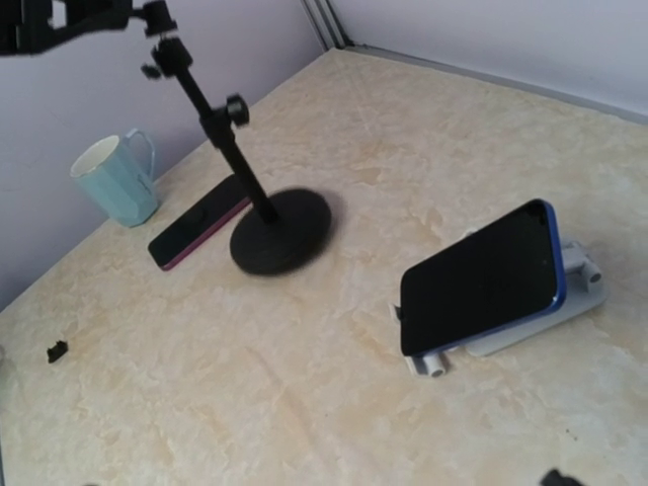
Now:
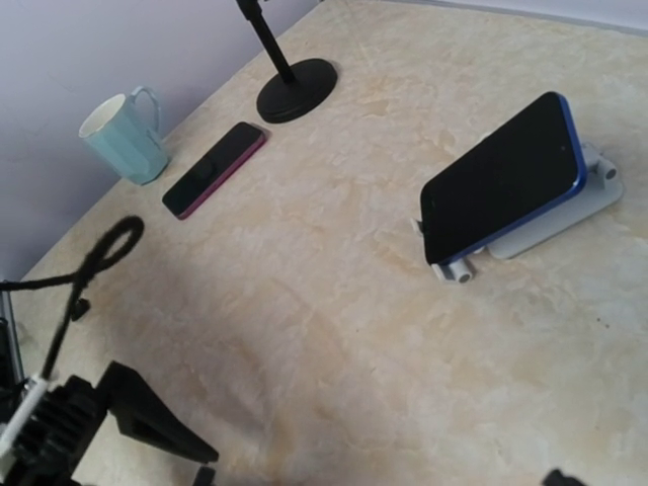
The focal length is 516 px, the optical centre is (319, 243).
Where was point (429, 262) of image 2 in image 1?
[403, 353]
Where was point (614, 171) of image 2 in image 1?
[598, 275]
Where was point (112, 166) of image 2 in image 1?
[101, 207]
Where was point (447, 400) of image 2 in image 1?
out of view
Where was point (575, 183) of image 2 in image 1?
[555, 299]
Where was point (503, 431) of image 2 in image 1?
out of view
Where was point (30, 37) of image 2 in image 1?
[30, 69]
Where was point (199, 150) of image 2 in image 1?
[190, 198]
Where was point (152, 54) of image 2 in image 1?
[151, 93]
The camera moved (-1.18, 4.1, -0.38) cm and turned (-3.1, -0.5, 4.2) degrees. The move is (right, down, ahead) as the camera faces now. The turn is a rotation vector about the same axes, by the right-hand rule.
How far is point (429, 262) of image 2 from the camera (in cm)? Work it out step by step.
Match in image 1: (403, 353)
Lens distortion: small
With the camera's turn undone = (403, 353) rotated by (3.1, 0.5, -4.2) degrees = (414, 318)
Parallax in y = 318 − 262 = 56 px
Pixels from centre = 318 − 243 = 75 px
Depth = (focal length × move down − pixels from centre × move ahead) ÷ parallax = (516 × 4.1 − 75 × (-0.38)) ÷ 56 = (2115.6 − (-28.5)) ÷ 56 = 2144.1 ÷ 56 = 38.3 cm
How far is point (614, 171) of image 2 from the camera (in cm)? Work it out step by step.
Match in image 1: (598, 275)
Lens distortion: too large to triangulate
Estimated depth ≈ 33.5 cm
